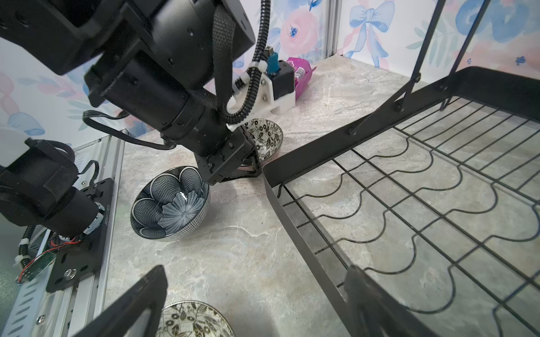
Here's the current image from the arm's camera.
To tow the bowl near [169, 209] closer to the centre of the photo, which side of it should the rope be tied to, right or left?
A) right B) left
A
Suppose the image is mirrored across its horizontal midline. Is the bowl near [169, 209] then right or left of centre?
A) left B) right
A
